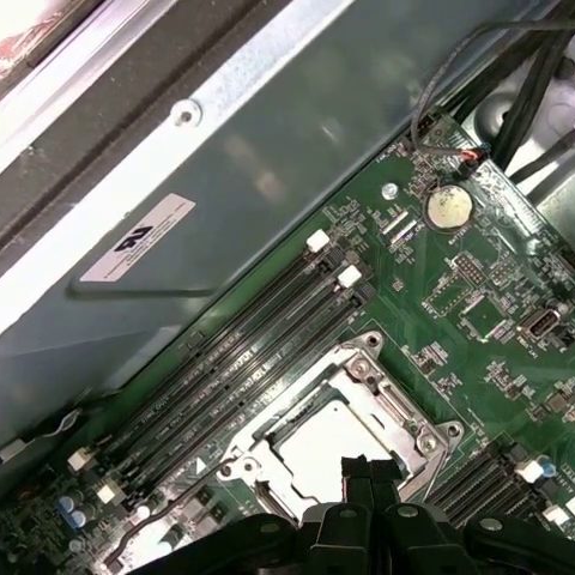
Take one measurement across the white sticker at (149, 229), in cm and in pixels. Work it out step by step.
Actual size ≈ 3.0 cm
Edges: (97, 280), (183, 197)
Size in pixels = √((183 - 97)² + (280 - 197)²) = 120 px
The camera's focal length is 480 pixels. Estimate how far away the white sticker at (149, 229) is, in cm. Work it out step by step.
Depth = focal length × actual size / size in pixels = 480 × 3.0 / 120 = 12.0 cm
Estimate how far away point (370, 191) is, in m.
0.221
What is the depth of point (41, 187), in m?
0.074
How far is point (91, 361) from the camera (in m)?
0.173
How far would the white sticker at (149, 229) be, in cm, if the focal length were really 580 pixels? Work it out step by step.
Depth = focal length × actual size / size in pixels = 580 × 3.0 / 120 = 14.5 cm
